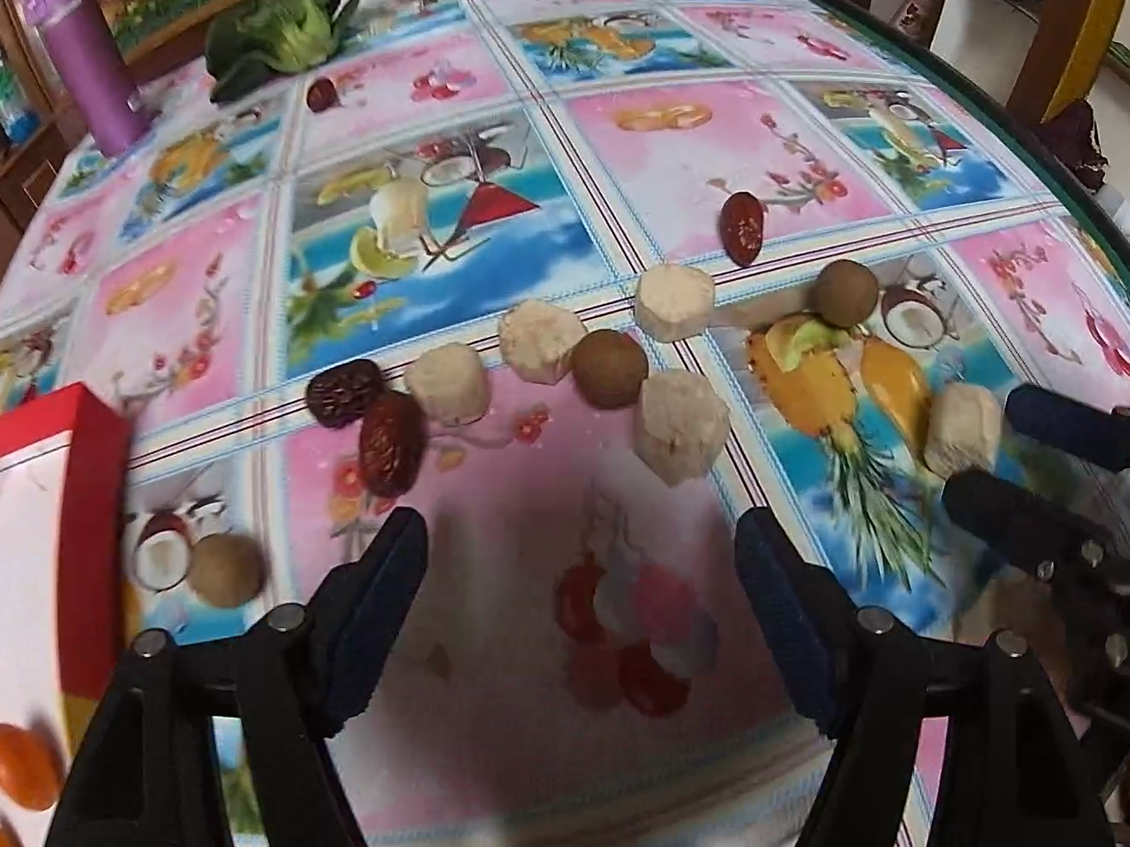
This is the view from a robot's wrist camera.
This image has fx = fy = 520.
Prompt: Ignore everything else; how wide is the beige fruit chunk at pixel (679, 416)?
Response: Roughly 0.025 metres

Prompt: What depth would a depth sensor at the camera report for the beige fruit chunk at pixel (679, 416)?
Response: Roughly 0.132 metres

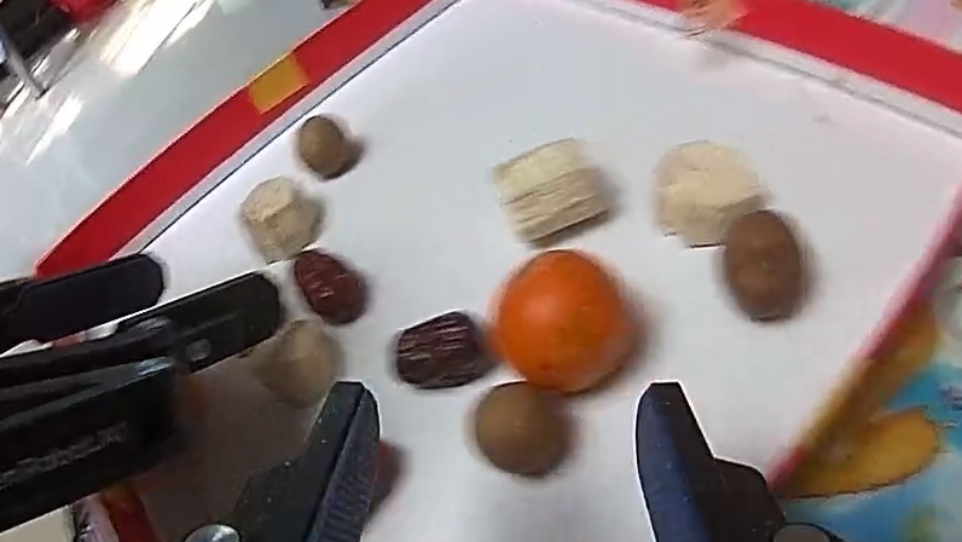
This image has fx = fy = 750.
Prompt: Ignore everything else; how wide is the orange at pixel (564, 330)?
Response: Roughly 0.031 metres

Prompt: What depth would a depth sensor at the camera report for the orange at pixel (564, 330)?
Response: Roughly 0.165 metres

